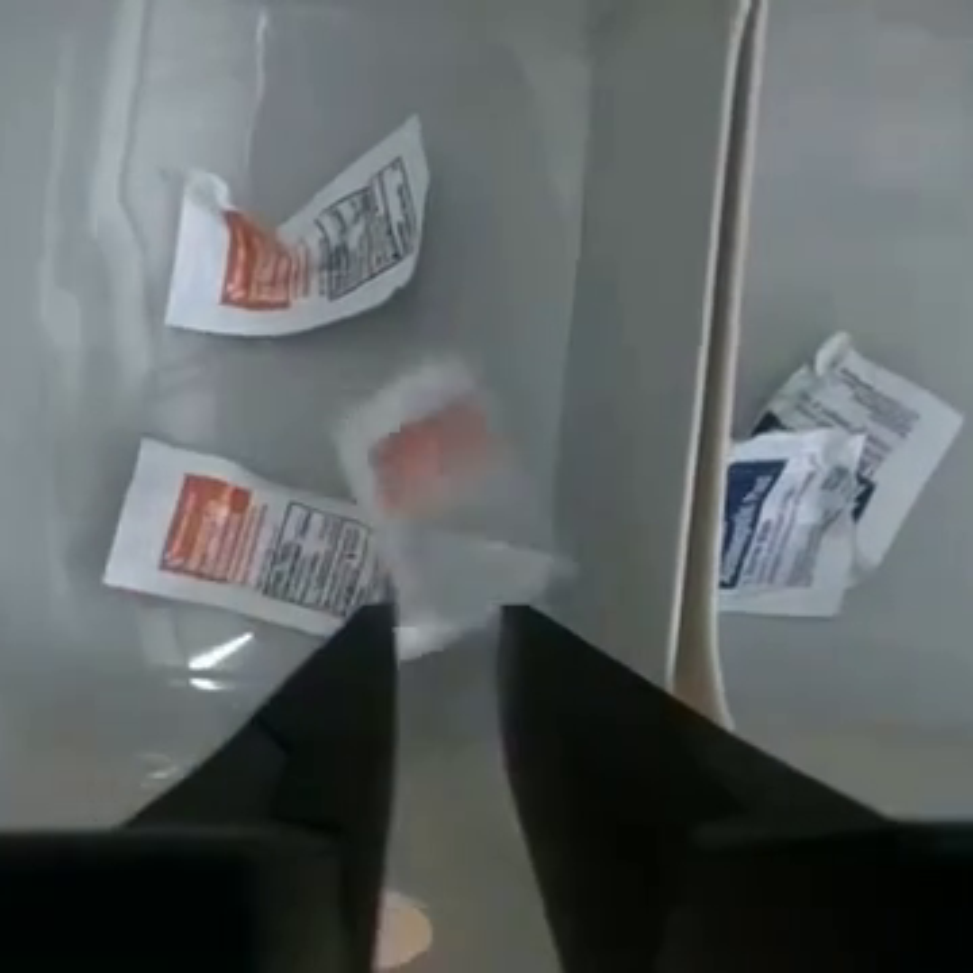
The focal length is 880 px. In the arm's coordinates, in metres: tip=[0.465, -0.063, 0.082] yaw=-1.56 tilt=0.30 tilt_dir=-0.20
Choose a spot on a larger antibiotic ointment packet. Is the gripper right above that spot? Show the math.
Larger antibiotic ointment packet: at (263, 285)
Going straight down, the gripper lands at: (399, 548)
Offset right in the picture ≈ -0.029 m
Offset up in the picture ≈ 0.055 m
Picture right, in the arm's axes = (cos(yaw), sin(yaw)) = (cos(-1.56), sin(-1.56)) = (0.011, -1.000)
Picture up, in the arm's axes = (-sin(yaw), cos(yaw)) = (1.000, 0.011)
Move = offset right × picture right + offset up × picture up = -0.029 × (0.011, -1.000) + 0.055 × (1.000, 0.011) = (0.055, 0.030) m
Goal = tip + move = (0.465, -0.063) + (0.055, 0.030) = (0.520, -0.033) m
Distance to move = √(0.055² + 0.030²) = 0.063 m
Lined up (within 0.02 m)? 0.063 ≥ 0.02, so no
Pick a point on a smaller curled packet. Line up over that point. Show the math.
Smaller curled packet: at (450, 504)
Going straight down, the gripper lands at: (399, 548)
Offset right in the picture ≈ 0.011 m
Offset up in the picture ≈ 0.009 m
Picture right, in the arm's axes = (cos(yaw), sin(yaw)) = (cos(-1.56), sin(-1.56)) = (0.011, -1.000)
Picture up, in the arm's axes = (-sin(yaw), cos(yaw)) = (1.000, 0.011)
Move = offset right × picture right + offset up × picture up = 0.011 × (0.011, -1.000) + 0.009 × (1.000, 0.011) = (0.009, -0.011) m
Goal = tip + move = (0.465, -0.063) + (0.009, -0.011) = (0.474, -0.074) m
Distance to move = √(0.009² + (-0.011)²) = 0.014 m
Lined up before the move (within 0.02 m)? 0.014 < 0.02, so yes
